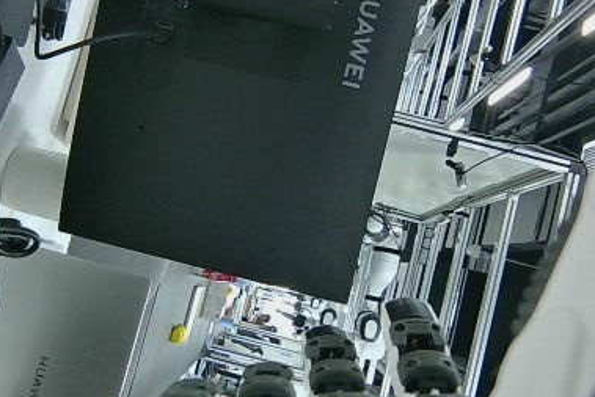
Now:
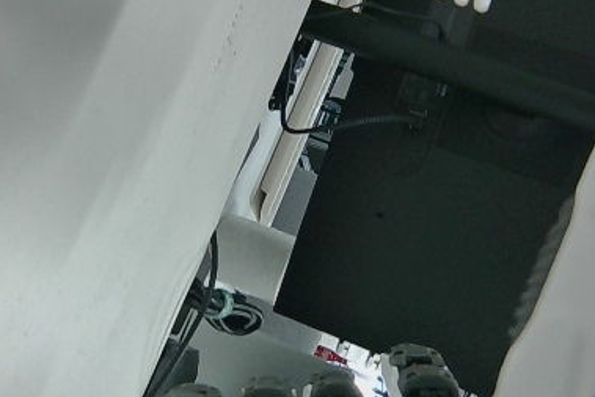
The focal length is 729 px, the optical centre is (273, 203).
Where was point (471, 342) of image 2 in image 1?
[236, 235]
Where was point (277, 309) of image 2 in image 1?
[62, 228]
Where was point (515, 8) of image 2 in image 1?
out of view
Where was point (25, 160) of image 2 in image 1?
out of view
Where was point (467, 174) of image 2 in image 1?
[213, 80]
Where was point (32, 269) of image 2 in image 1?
out of view
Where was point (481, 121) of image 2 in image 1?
[220, 28]
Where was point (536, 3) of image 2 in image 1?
out of view
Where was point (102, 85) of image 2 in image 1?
out of view
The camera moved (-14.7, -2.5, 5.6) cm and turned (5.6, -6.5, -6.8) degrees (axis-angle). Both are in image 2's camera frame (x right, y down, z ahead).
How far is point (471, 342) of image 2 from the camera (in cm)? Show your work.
Match in image 1: (236, 235)
Lens distortion: small
Without the rotation = (236, 235) rotated by (-5.6, 6.5, 6.8) degrees = (311, 307)
Shift in x = 311 - 471 = -160 px
Pixels from centre = 311 - 273 = 38 px
Depth = (focal length * move right - pixels from centre * move ahead) / shift = (729 * (-14.7) - 38 * 5.6) / (-160) = (-10716.3 - 212.8) / (-160) = -10929.1 / (-160) = 68.3 cm
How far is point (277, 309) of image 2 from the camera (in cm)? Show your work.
Match in image 1: (62, 228)
Lens distortion: small
Without the rotation = (62, 228) rotated by (-5.6, 6.5, 6.8) degrees = (142, 278)
Shift in x = 142 - 277 = -135 px
Pixels from centre = 142 - 273 = -131 px
Depth = (focal length * move right - pixels from centre * move ahead) / shift = (729 * (-14.7) - (-131) * 5.6) / (-135) = (-10716.3 - (-733.6)) / (-135) = -9982.7 / (-135) = 73.9 cm
